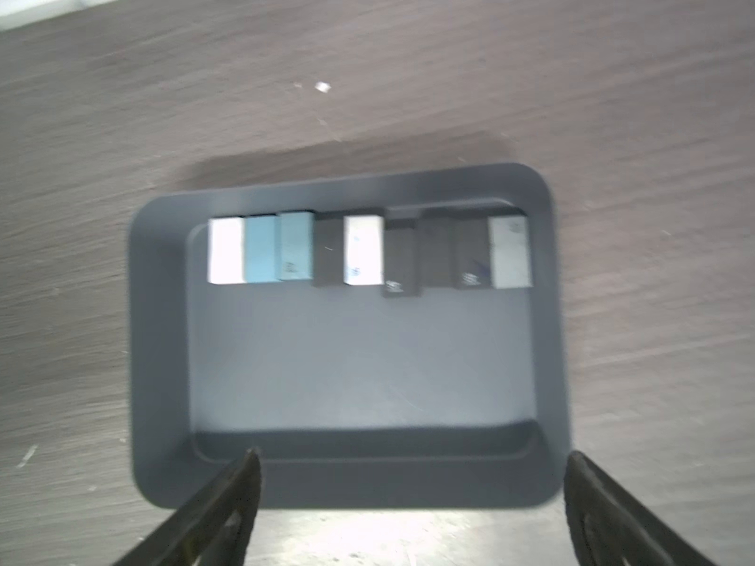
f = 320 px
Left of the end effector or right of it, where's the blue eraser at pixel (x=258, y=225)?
left
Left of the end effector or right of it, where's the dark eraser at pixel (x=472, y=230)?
right
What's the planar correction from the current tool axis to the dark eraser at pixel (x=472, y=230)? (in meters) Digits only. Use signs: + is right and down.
(0.035, -0.022)
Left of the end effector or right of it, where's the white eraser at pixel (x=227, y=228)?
left
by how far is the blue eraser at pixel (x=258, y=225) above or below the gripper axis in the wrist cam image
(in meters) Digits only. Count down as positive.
-0.021
